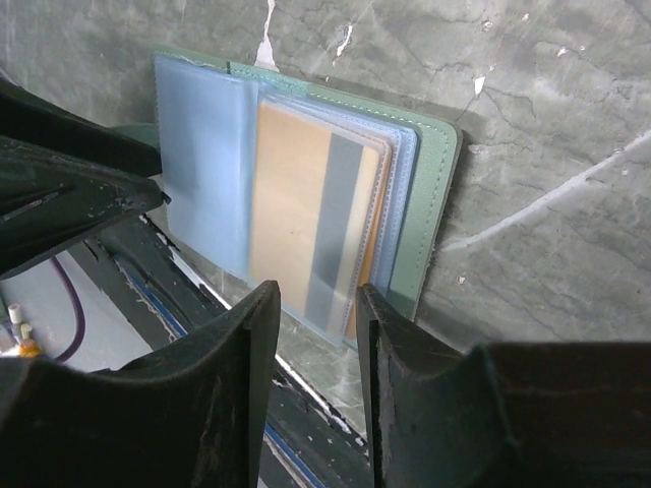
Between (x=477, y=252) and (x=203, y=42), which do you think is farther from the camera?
(x=203, y=42)

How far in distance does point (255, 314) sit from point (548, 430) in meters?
0.09

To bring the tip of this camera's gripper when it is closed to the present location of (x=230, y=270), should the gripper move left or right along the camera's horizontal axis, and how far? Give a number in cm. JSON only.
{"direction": "left", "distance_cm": 5.0}

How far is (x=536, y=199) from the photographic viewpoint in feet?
0.37

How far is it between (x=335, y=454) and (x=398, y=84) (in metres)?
0.19

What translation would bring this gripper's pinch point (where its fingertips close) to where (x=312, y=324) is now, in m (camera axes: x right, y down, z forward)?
(-0.006, 0.020, 0.028)

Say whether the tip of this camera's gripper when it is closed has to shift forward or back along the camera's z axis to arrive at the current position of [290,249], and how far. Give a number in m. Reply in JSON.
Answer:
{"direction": "forward", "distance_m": 0.021}

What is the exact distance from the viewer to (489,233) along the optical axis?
12.4 centimetres

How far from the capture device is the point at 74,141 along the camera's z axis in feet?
0.61

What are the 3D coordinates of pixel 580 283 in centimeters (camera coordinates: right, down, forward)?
(7.0, 1.2, 11.2)

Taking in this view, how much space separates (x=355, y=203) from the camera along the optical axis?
5.59 inches

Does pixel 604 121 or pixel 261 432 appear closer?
pixel 604 121

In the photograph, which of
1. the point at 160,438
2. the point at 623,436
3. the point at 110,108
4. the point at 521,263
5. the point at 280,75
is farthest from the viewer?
the point at 110,108

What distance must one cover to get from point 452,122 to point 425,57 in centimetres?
2.1

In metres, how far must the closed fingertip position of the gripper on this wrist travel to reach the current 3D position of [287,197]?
0.04

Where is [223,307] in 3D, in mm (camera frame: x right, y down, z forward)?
(-65, 40, 238)

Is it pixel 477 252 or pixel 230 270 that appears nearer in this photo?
pixel 477 252

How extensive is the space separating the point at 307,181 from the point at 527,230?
0.256 feet

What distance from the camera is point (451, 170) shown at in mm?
120

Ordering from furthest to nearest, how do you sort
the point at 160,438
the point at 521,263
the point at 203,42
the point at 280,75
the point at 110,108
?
the point at 110,108, the point at 203,42, the point at 280,75, the point at 521,263, the point at 160,438

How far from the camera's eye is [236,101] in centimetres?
16.4

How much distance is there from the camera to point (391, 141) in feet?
0.42

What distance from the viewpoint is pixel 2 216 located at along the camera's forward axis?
16.0 cm

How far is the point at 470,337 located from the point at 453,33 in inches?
3.84

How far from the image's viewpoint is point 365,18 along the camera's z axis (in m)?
0.13

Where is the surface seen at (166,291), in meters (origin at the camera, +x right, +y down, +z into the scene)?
(-0.117, 0.035, 0.278)

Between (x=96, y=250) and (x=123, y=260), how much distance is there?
0.04m
